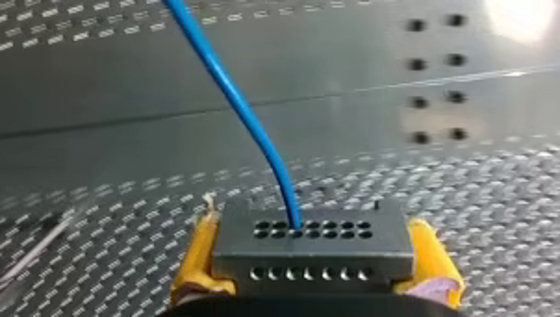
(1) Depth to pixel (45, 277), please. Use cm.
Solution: 49.9 cm
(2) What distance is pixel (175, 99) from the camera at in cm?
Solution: 45.3 cm
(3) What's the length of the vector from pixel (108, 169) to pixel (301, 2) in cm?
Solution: 20.9 cm
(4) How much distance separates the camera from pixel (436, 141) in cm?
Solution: 45.4 cm
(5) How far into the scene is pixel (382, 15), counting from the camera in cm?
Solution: 42.8 cm
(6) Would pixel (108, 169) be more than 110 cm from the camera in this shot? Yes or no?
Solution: no
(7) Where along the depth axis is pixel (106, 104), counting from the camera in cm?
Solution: 45.6 cm
